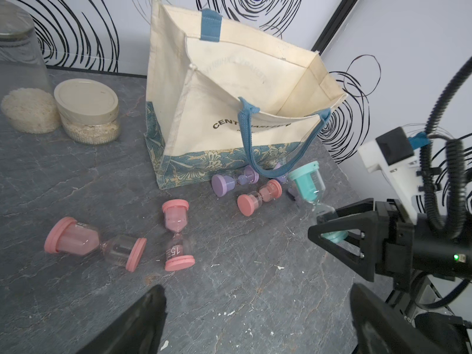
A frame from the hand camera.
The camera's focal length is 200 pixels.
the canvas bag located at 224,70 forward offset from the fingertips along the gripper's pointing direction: 37.8 centimetres.
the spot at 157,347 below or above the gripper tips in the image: Below.
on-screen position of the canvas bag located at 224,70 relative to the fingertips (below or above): Above.
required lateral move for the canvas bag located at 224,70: Left.
